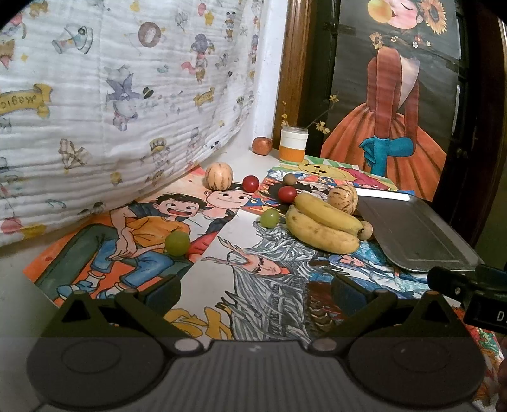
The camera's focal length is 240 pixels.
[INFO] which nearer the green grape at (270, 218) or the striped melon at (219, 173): green grape
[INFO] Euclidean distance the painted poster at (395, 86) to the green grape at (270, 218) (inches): 36
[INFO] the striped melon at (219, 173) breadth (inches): 2
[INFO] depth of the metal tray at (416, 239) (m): 0.33
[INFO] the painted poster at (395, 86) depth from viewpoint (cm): 75
